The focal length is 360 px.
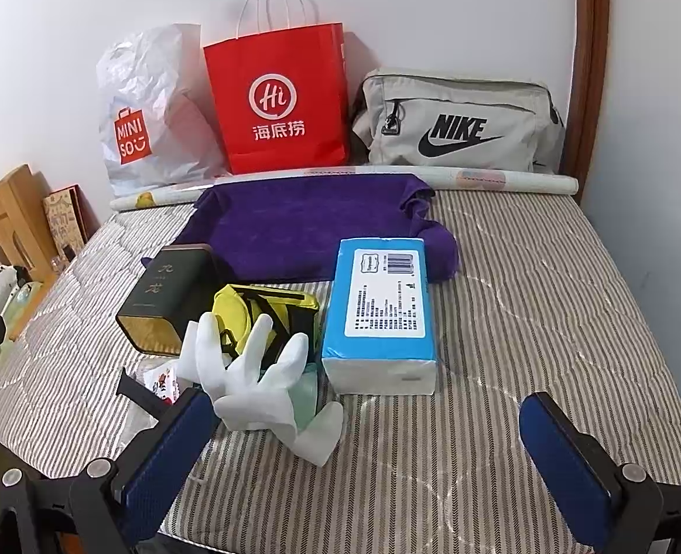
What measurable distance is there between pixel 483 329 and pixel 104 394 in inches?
16.65

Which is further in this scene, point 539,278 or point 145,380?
point 539,278

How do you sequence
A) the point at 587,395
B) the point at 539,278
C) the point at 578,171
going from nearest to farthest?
the point at 587,395 → the point at 539,278 → the point at 578,171

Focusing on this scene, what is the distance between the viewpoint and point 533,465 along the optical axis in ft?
0.770

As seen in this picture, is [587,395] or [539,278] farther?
[539,278]

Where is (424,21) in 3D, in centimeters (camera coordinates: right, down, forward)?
(15.0, -49.0, 55.0)

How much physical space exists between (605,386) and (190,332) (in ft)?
1.292

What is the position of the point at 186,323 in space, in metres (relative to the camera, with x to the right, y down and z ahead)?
(-0.160, 0.047, 0.347)

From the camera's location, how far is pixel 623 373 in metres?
0.280

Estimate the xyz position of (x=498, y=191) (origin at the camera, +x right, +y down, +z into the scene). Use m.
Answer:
(0.267, -0.147, 0.561)

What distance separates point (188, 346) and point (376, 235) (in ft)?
0.951

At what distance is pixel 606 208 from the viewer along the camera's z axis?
583mm

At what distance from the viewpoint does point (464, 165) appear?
0.557 meters

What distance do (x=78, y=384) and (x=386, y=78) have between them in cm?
64.4

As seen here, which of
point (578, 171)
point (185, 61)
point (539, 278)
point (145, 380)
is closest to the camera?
point (145, 380)

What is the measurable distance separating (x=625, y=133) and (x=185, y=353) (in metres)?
0.762

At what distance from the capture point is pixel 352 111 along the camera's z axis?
25.53 inches

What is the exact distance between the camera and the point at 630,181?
48.7 cm

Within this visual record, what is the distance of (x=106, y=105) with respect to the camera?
537mm

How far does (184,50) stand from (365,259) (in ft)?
1.728

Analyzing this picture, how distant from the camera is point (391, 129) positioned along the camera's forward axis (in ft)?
1.869

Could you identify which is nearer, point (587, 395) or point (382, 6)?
point (587, 395)

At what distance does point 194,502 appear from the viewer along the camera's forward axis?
9.38 inches
